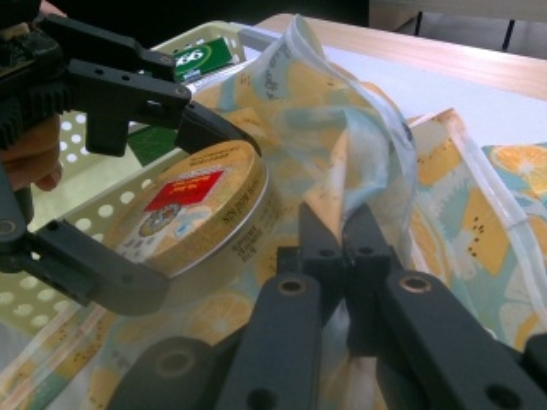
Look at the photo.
Tell me the distance between the surface at (383, 253) and the surface at (151, 76). I need it in m. Roughly is fine.
Answer:
0.15m
Tell me the distance between the surface at (204, 393) and the surface at (356, 35). I need it in m. Roughly is fine.
Answer:
0.57m
Tell me the distance between the surface at (86, 386) and the surface at (334, 269). I need it in m. Roughly is fine.
Answer:
0.22m
I want to know how far the surface at (334, 269) is from the camera. I need it in m. Roughly is fine.
Answer:
0.08m
Which would the camera see as farther away: the surface at (151, 76) or the surface at (409, 320)?
Answer:
The surface at (151, 76)
